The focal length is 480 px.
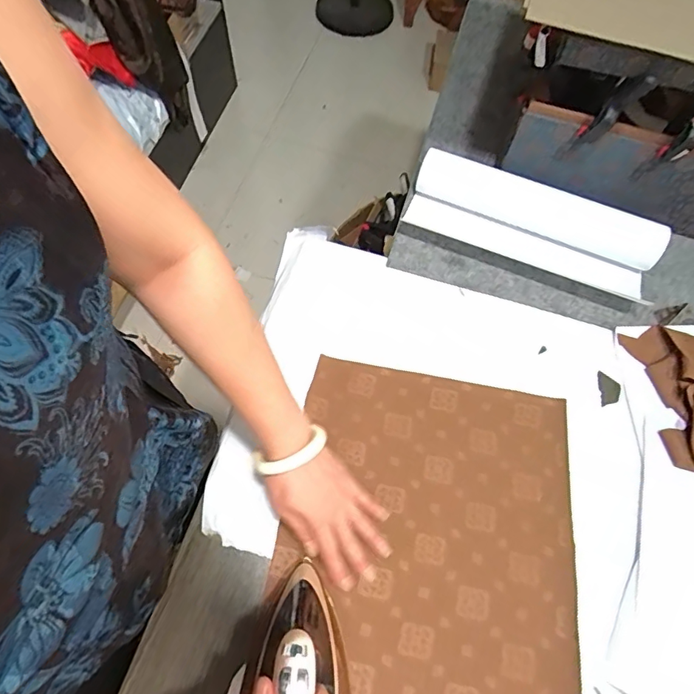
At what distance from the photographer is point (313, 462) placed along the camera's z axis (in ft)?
1.716

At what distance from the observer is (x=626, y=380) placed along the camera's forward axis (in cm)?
66.9

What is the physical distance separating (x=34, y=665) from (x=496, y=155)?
0.820 metres

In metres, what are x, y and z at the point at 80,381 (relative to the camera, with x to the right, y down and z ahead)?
(-0.123, 0.016, 0.222)

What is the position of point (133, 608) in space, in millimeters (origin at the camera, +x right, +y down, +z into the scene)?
(-178, 218, 402)

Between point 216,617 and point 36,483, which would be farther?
point 216,617

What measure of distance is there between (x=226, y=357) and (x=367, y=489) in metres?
0.260

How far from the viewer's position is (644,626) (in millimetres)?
539

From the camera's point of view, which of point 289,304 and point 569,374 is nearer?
point 569,374

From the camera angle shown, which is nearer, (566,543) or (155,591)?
(155,591)

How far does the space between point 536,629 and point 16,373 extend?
1.871ft

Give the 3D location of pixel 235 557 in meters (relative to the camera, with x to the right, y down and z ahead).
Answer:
(-0.127, 0.239, 0.547)

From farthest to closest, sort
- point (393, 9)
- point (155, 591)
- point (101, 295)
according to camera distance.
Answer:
point (393, 9) > point (155, 591) > point (101, 295)

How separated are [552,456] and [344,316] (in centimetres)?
34.9

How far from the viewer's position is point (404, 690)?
0.504 meters

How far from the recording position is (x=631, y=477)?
60.7cm

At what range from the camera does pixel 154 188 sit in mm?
331

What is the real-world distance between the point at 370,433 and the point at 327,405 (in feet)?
0.218

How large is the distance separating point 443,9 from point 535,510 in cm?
201.4

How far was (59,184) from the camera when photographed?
0.742 ft

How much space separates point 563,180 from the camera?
75.0 cm

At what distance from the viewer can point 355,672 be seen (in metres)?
0.509

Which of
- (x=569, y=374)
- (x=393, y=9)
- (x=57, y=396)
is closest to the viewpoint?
(x=57, y=396)
